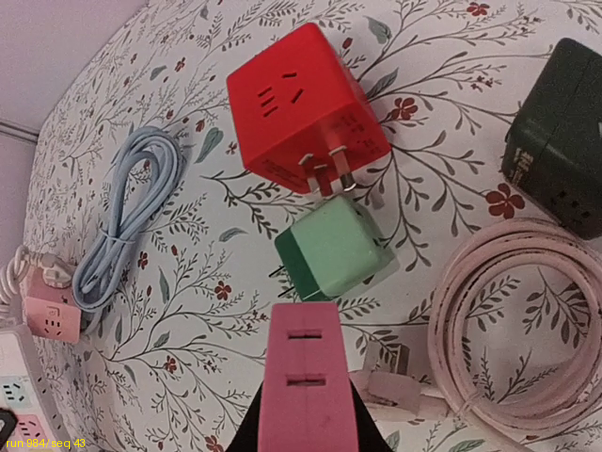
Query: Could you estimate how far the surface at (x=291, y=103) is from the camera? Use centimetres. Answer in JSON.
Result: {"estimate_cm": 13.2}
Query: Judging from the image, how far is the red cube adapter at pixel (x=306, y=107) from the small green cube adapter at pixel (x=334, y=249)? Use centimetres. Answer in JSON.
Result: {"estimate_cm": 6.4}
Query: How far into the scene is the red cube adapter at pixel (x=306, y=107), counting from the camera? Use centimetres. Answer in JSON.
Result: {"estimate_cm": 12.8}
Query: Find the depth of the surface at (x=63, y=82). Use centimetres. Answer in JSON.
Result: {"estimate_cm": 51.1}
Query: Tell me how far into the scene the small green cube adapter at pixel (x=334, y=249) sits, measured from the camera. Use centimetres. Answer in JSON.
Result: {"estimate_cm": 14.8}
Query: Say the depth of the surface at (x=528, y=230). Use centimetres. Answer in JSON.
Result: {"estimate_cm": 12.3}
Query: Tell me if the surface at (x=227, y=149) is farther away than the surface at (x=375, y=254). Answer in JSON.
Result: {"estimate": true}
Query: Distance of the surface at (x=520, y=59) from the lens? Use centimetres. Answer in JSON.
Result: {"estimate_cm": 13.6}
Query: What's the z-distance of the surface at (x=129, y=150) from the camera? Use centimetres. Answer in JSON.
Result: {"estimate_cm": 23.8}
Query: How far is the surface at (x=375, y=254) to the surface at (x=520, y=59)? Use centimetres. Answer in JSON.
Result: {"estimate_cm": 14.0}
